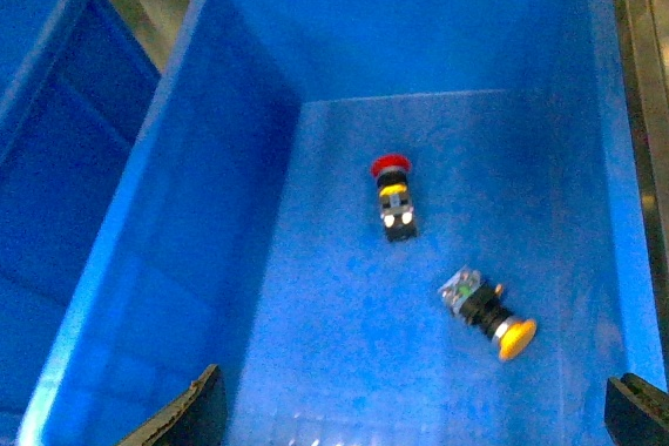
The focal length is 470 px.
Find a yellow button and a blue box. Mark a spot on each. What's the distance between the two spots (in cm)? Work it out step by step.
Yellow button: at (520, 335), depth ≈ 36.1 cm
Blue box: at (384, 434), depth ≈ 36.9 cm
Gap in the image plane ≈ 13.2 cm
Depth gap = 36.9 − 36.1 = 0.8 cm
Distance = √(gap in the image plane² + depth gap²) = √(13.2² + 0.8²) = 13.2 cm
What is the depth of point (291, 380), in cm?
40.6
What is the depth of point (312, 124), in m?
0.54
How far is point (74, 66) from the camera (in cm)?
46.6
